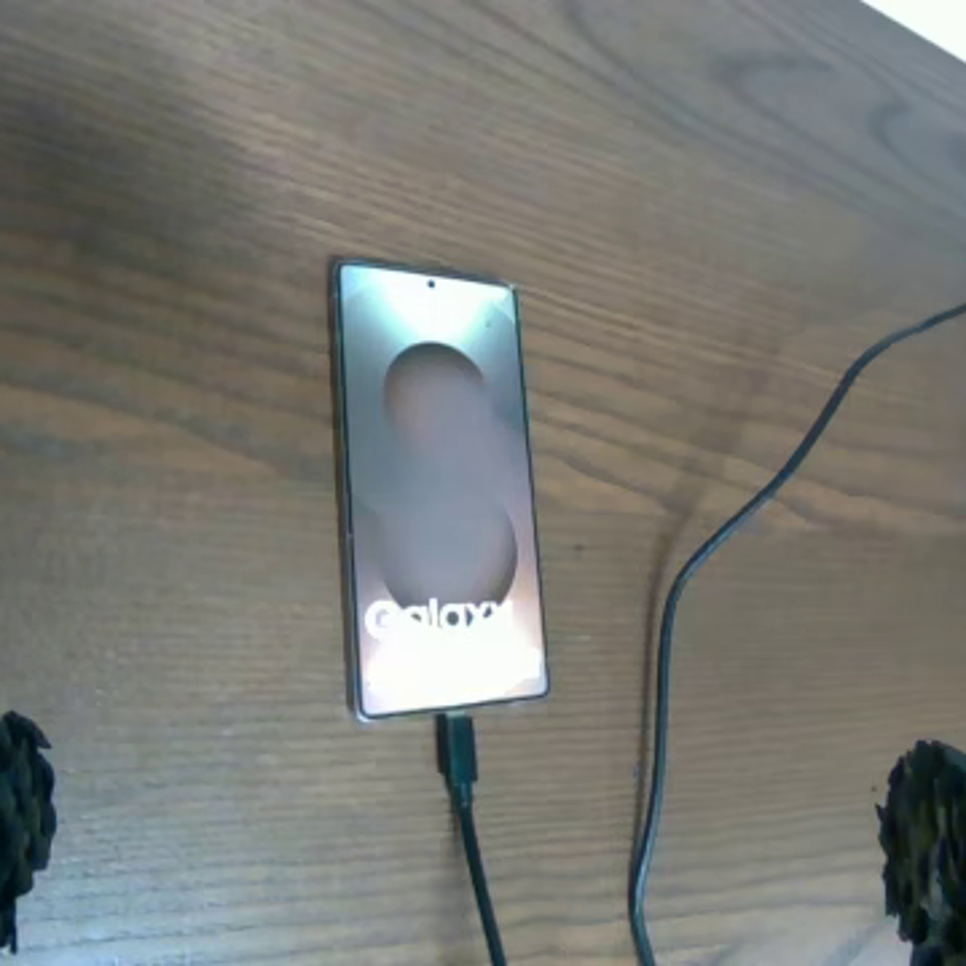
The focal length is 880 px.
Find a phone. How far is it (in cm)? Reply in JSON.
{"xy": [436, 446], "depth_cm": 32.5}
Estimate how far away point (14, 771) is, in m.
0.092
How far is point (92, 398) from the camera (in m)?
0.269
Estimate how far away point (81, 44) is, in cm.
28.8
